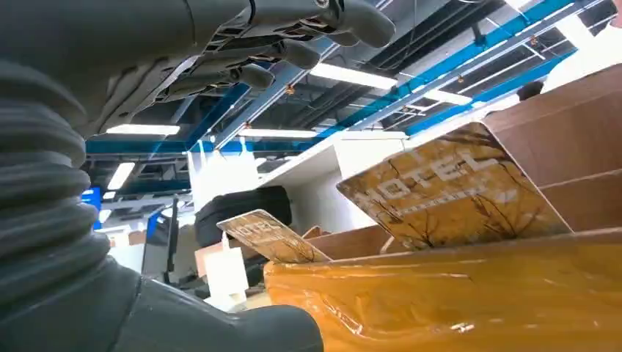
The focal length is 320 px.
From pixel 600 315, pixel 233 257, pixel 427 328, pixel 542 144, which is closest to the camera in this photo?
pixel 600 315

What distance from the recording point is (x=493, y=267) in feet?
0.32

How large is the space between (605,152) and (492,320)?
0.430ft

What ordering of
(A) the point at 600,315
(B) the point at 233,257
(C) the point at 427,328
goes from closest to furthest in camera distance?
1. (A) the point at 600,315
2. (C) the point at 427,328
3. (B) the point at 233,257

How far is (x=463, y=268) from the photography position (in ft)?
0.35

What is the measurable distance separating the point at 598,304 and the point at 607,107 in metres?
0.14

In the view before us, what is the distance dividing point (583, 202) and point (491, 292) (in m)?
0.04

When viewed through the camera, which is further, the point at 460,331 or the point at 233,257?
the point at 233,257

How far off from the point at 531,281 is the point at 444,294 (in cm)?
2.9

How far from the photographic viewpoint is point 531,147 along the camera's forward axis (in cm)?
19.2

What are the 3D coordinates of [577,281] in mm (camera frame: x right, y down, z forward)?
(69, 26, 83)

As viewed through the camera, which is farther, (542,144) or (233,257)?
(233,257)

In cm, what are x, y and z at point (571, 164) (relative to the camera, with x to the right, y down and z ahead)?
(14.3, -1.0, 17.8)

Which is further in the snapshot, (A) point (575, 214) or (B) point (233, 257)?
(B) point (233, 257)

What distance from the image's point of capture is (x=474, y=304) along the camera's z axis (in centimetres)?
10.5

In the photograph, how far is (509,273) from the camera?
9.5cm

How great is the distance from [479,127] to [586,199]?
0.06m

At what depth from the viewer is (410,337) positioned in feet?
0.41

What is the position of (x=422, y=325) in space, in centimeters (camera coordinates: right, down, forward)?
(4.0, 5.5, 12.1)

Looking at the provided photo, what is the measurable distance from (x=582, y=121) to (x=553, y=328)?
0.451 feet

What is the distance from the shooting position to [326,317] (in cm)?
16.4

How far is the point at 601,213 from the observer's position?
0.341 ft

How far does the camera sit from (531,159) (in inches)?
7.59
